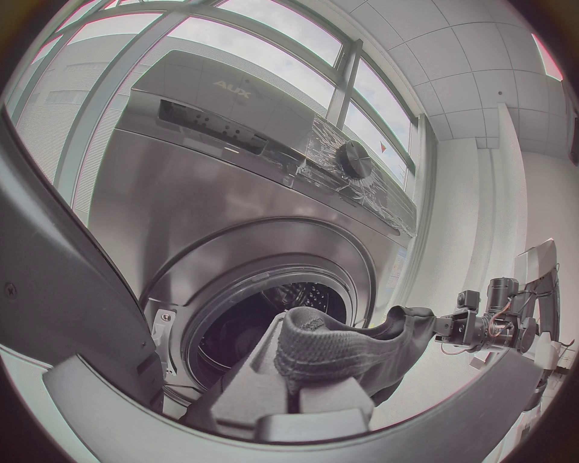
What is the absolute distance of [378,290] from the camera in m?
0.31

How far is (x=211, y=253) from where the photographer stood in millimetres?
159

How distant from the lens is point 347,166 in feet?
0.65

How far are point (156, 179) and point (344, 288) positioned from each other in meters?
0.30

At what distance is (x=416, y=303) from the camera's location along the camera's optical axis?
5.600 ft

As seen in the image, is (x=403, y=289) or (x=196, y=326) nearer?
(x=196, y=326)

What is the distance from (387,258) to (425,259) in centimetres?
230.1

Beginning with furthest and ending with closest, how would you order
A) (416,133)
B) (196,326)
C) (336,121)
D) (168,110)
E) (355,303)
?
(416,133)
(336,121)
(355,303)
(196,326)
(168,110)

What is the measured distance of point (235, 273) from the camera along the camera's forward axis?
0.17 meters

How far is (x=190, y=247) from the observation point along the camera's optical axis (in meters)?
0.15

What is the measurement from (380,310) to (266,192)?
15.71 inches

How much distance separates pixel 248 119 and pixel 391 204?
280 millimetres

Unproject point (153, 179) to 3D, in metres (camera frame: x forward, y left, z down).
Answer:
(0.117, 0.131, -0.050)

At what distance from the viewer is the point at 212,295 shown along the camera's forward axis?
0.17 m

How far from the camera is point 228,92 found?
12.4 cm

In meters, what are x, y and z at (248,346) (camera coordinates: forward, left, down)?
(0.318, 0.097, 0.279)

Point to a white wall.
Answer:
(458, 228)

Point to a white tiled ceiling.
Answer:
[482,54]

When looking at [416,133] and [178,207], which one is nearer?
[178,207]
